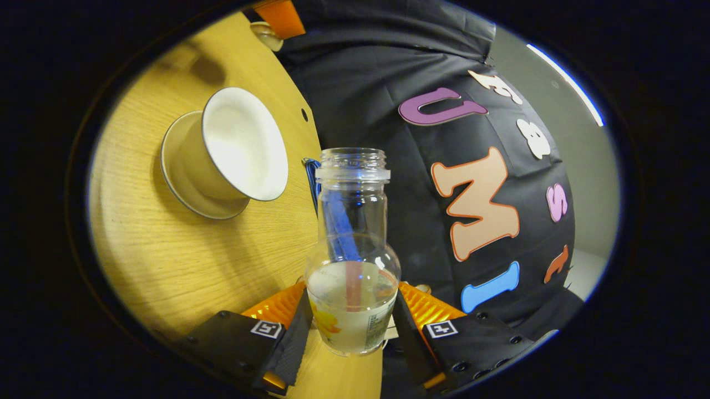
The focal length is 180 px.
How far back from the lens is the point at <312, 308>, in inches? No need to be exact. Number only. 4
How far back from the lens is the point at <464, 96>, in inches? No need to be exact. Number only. 21
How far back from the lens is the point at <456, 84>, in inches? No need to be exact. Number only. 22
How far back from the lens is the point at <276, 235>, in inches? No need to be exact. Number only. 9
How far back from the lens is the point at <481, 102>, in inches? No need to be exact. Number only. 21
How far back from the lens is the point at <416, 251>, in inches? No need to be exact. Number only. 21
